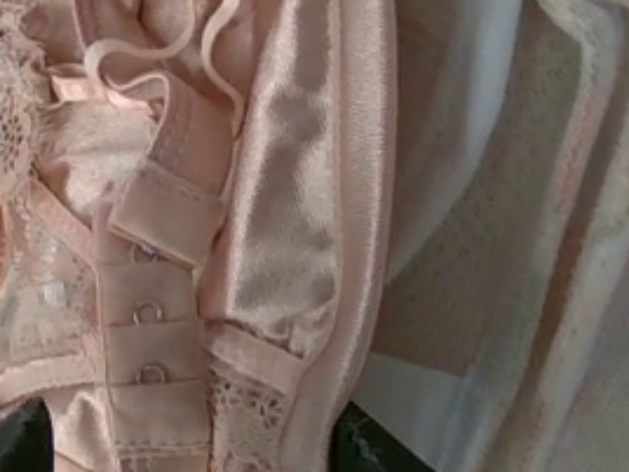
- I want to know how far the spot at (346, 414) is from the spot at (123, 466). In inches, please.
= 1.5
- Find the depth of the spot at (127, 416). In inches, please.
= 5.8
- Give me the range from the camera to the spot at (123, 466). In inches, please.
= 5.8
- What distance is there between the spot at (271, 292) and the spot at (127, 416)? In inches, please.
= 1.2
- Any idea how far the spot at (97, 43) is from the spot at (512, 315)? In inches, please.
= 3.4
- i need the depth for the spot at (425, 116)
In inches, please.
= 6.1
